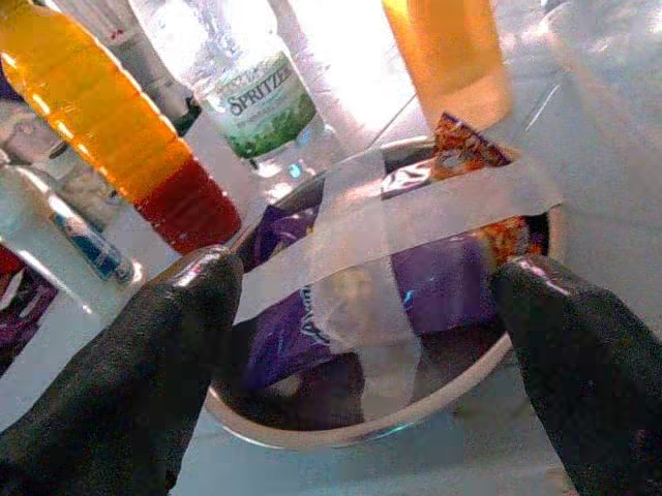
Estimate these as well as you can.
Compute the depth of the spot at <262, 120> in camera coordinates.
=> roughly 9.6 inches
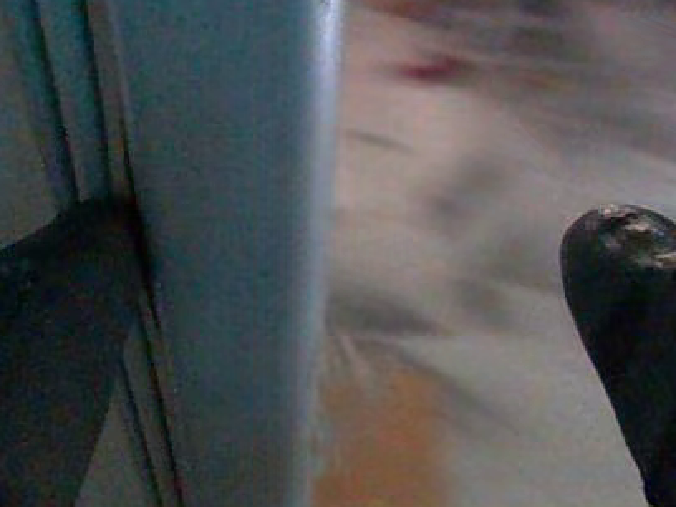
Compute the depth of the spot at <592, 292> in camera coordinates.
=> roughly 3.7 inches
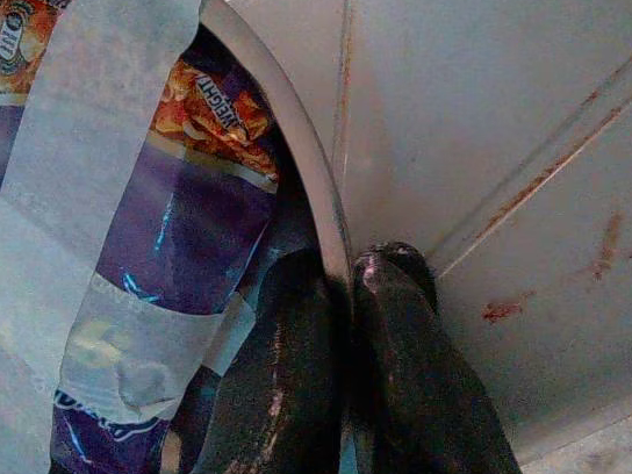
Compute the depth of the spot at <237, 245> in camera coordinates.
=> roughly 4.2 inches
